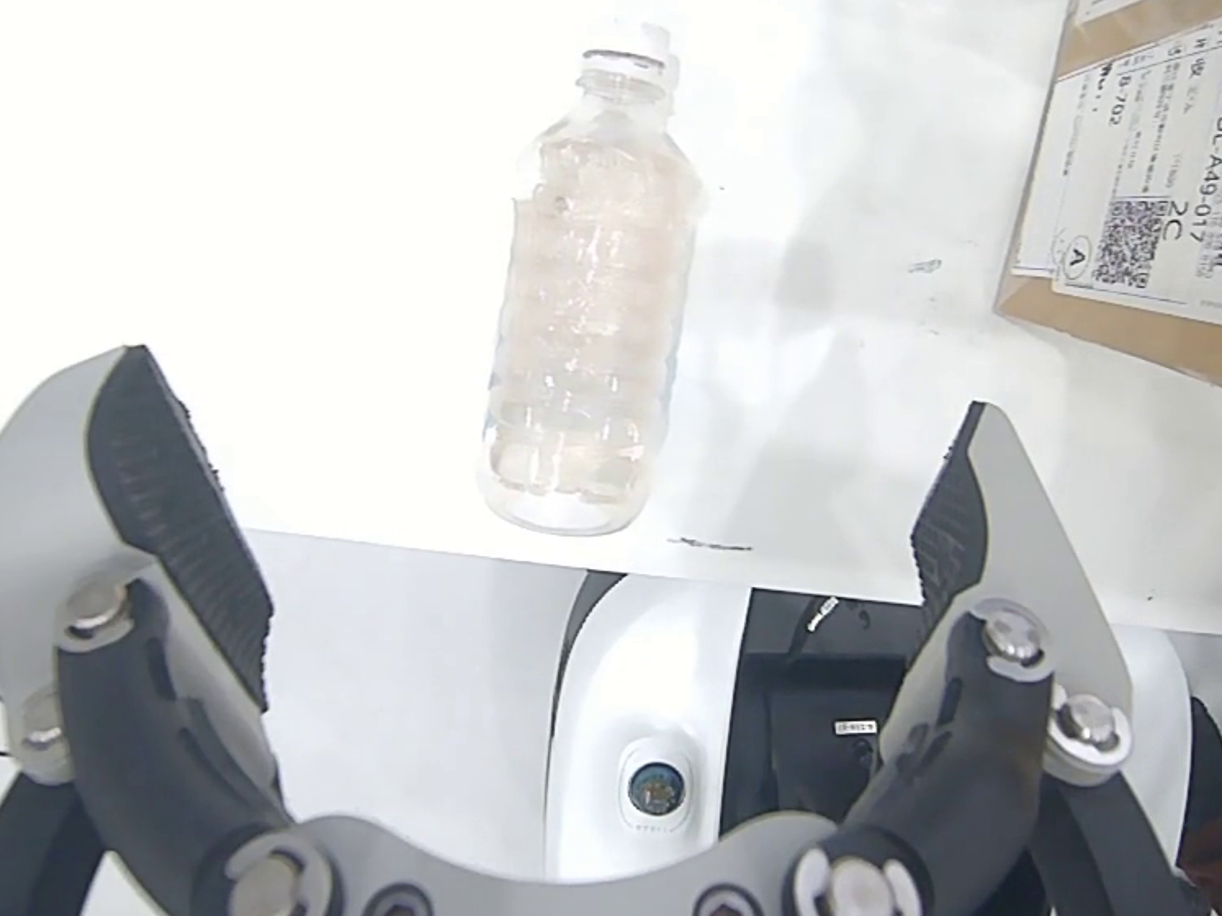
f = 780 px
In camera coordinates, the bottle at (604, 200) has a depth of 10.3 inches.
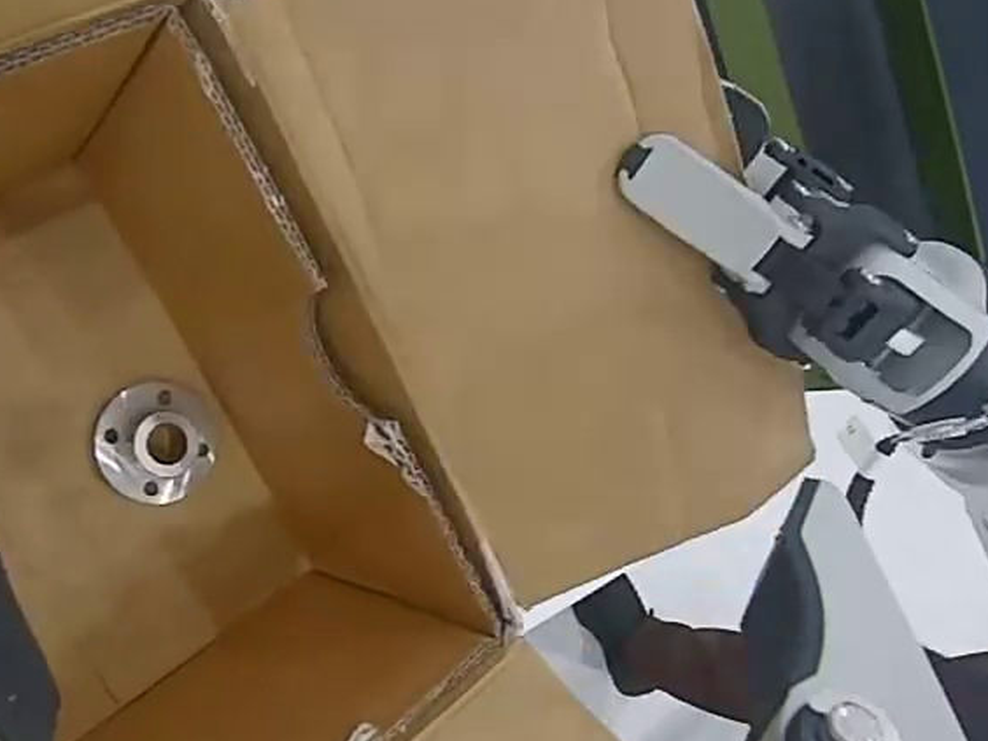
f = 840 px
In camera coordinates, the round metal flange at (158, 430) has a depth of 14.5 inches.
